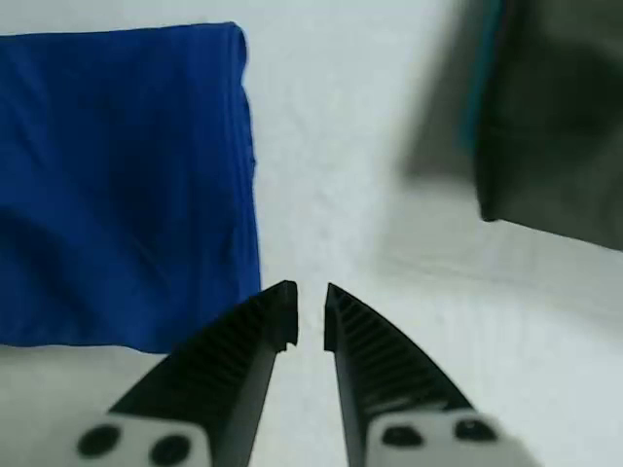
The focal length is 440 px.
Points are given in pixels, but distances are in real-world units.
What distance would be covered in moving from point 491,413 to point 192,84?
215 mm

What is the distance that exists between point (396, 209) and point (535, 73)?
0.083 metres

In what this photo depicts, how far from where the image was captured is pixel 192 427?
7.6cm

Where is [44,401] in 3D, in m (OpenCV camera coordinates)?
(-0.129, 0.078, 0.204)

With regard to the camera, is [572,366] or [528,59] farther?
[572,366]

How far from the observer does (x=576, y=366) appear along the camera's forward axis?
0.219 meters

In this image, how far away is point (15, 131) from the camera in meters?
0.210

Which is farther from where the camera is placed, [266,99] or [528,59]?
[266,99]

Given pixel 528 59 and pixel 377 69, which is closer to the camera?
pixel 528 59

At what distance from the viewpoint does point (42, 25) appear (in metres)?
0.220

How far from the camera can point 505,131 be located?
0.177 meters

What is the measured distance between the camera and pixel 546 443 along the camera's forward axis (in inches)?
8.46

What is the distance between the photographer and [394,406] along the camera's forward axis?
0.276 ft

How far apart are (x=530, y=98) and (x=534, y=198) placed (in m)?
0.042

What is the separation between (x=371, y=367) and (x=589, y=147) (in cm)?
13.0

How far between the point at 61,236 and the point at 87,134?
0.165ft

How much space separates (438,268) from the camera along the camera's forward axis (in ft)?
0.718

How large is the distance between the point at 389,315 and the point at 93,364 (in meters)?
0.142

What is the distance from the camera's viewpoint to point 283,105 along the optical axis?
0.223 m

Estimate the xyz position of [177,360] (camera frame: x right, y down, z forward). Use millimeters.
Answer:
(-32, 28, 96)

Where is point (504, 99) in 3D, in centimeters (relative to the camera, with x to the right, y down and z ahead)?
(7.5, -5.5, 18.1)
